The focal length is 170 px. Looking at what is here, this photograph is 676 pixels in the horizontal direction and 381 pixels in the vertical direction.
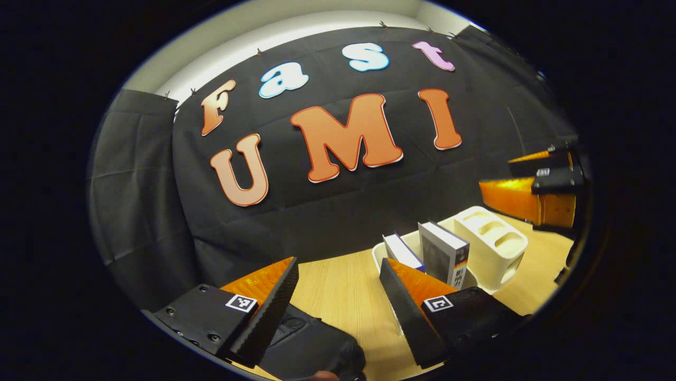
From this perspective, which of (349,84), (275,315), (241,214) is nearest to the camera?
(275,315)

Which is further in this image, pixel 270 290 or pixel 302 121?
pixel 302 121

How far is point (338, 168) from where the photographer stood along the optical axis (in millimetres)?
637

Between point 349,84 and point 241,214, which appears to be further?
point 241,214

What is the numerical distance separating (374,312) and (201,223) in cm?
97.9

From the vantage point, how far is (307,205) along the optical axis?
68.2cm

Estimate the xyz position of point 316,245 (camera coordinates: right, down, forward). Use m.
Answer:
(-0.093, 0.269, 0.723)

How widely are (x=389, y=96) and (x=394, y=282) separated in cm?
71.6

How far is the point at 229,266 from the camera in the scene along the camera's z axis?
77.1 cm

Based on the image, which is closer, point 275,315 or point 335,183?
point 275,315

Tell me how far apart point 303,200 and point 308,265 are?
0.372 metres

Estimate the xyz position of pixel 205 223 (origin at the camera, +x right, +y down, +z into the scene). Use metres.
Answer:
(-0.747, 0.195, 0.726)

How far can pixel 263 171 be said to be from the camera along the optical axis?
66.3cm

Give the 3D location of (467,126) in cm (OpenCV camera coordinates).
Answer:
(60.1, -34.4, 54.7)

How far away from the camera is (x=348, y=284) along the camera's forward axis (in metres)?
0.518

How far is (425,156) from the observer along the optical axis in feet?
2.003

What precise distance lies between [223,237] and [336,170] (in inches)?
28.82

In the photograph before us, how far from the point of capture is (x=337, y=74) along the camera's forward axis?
56.3 cm

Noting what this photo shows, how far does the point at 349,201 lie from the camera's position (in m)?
0.668

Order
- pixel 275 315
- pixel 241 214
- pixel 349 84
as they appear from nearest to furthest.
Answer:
1. pixel 275 315
2. pixel 349 84
3. pixel 241 214

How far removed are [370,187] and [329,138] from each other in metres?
0.267

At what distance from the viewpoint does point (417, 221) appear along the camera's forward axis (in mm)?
674

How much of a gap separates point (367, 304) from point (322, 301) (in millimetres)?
154
